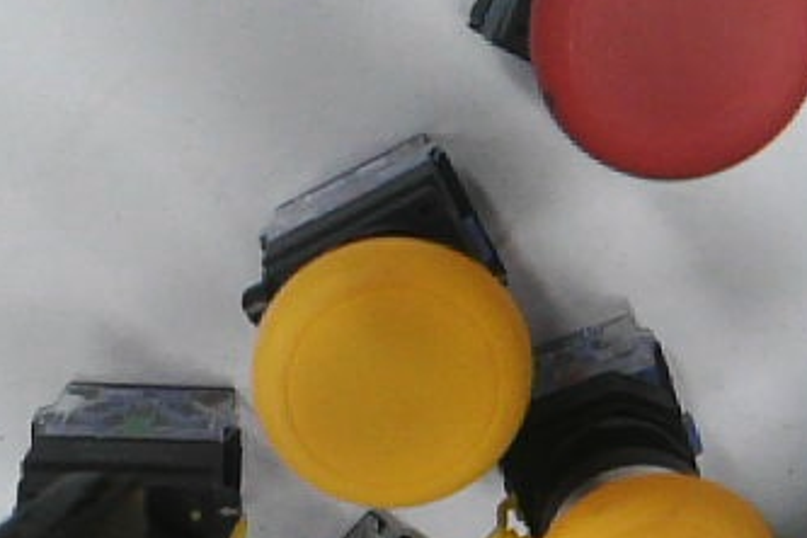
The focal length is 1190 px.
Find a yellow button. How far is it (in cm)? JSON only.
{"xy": [391, 350], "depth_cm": 15.9}
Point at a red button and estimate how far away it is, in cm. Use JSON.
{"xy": [677, 13], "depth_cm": 14.9}
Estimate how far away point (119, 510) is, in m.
0.10
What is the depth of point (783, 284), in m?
0.24
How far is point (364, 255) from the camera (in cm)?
15.8
